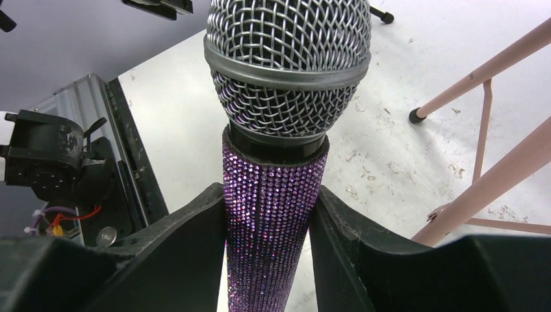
Q1. how far away is point (468, 147) from the camera in this shot
(Unit: metres) Digits only.
A1. 0.365

Q2. Ranking point (134, 15) and point (342, 151) by distance from the camera, which comes out farther?
A2. point (134, 15)

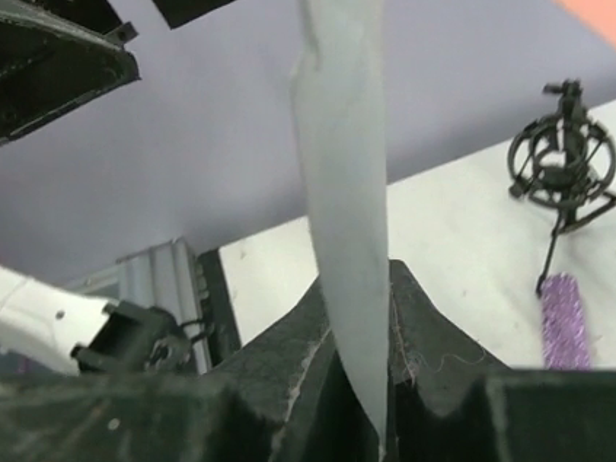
Q3. how far away is point (98, 139) from the camera in this shot
(Unit: metres) Digits only.
A3. 0.757

Q4. Ranking point (155, 42) and point (74, 242) by distance from the camera, which comes out farther?
A4. point (74, 242)

